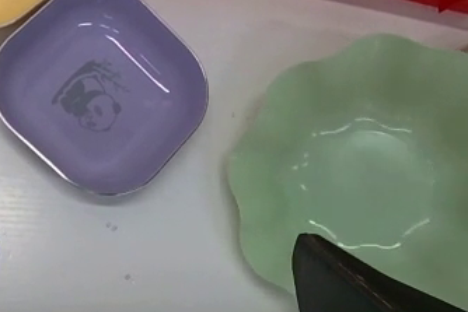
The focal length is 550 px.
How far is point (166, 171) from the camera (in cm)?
44.3
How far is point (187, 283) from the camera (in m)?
0.43
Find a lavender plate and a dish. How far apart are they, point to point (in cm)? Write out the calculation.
Lavender plate: pixel (100, 88), depth ≈ 43.5 cm
Dish: pixel (393, 149), depth ≈ 48.8 cm
Gap in the image plane ≈ 25.8 cm
Depth gap = 48.8 − 43.5 = 5.3 cm
Total distance = √(gap in the image plane² + depth gap²) = √(25.8² + 5.3²) = 26.3 cm
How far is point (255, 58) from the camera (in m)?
0.48
